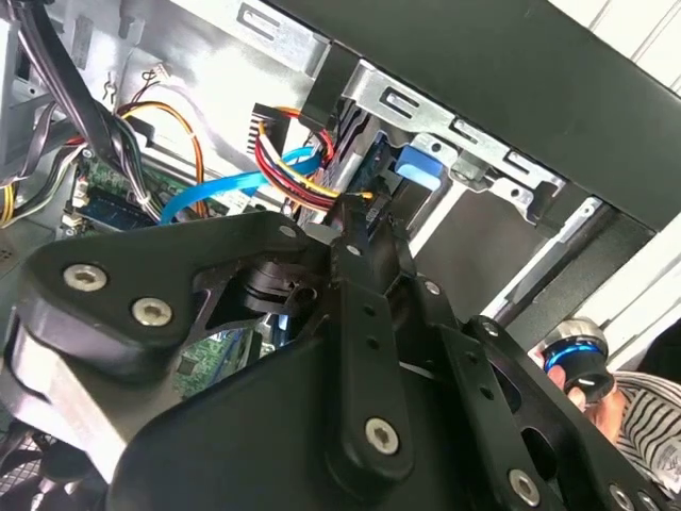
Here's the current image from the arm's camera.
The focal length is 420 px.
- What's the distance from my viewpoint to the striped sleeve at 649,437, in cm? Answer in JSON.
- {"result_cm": 53.2}
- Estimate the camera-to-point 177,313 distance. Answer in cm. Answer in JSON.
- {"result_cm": 7.2}
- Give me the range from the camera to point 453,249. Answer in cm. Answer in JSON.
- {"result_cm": 26.4}
